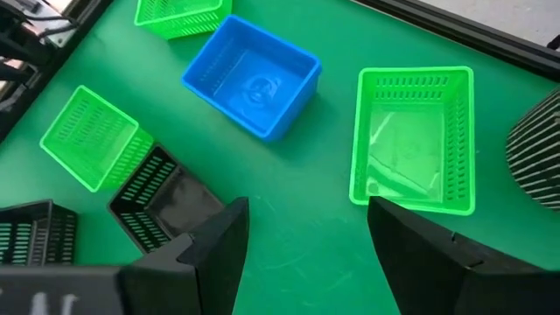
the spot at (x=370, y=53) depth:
38.3cm.
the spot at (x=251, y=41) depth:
38.8cm.
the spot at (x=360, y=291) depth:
31.5cm.
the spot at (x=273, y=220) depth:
36.3cm.
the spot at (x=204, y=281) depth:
6.1cm.
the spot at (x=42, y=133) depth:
52.1cm.
